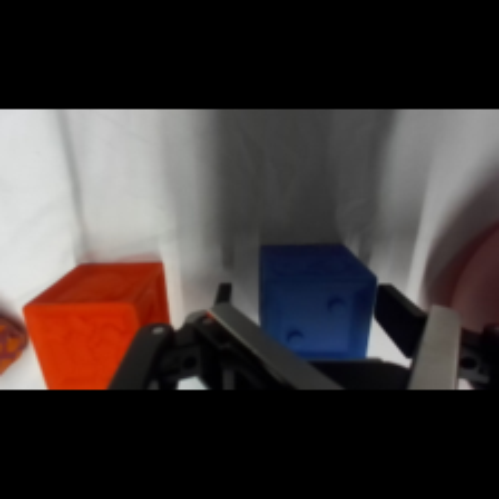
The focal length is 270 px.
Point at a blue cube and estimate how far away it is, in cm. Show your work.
Location: (315, 304)
Endpoints: (259, 302), (373, 302)
Span in pixels = 373 - 259 = 114 px
Physical span: about 5.8 cm
Depth = focal length * physical span / span in pixels = 270 * 5.8 / 114 = 13.7 cm
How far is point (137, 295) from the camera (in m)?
0.143
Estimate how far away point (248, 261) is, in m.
0.181
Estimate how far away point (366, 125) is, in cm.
15.6
